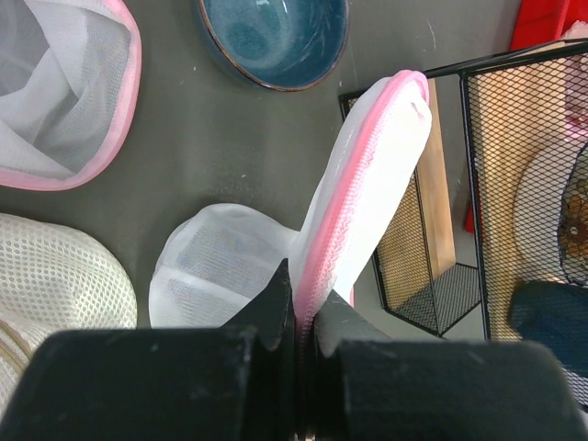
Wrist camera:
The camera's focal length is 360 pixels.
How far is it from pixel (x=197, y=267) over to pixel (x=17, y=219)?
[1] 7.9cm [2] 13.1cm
2
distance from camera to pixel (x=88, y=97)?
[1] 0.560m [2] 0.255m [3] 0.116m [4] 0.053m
2
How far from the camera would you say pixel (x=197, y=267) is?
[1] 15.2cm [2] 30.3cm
2
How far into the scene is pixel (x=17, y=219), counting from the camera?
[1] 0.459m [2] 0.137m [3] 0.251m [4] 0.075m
3
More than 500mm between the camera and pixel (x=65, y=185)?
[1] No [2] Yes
1
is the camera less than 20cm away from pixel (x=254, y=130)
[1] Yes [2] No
2
